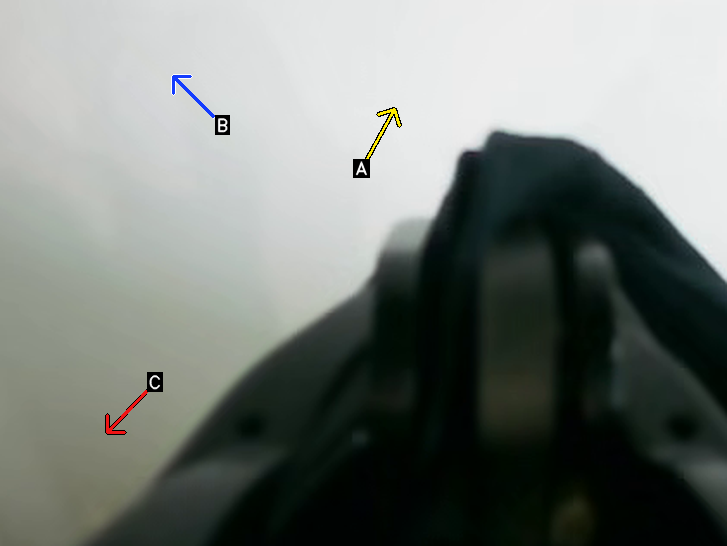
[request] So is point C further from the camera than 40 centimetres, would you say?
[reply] yes
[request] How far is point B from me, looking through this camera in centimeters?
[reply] 55.0 centimetres
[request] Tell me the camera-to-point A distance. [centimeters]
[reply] 53.4 centimetres
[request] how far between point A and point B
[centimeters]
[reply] 12.5 centimetres
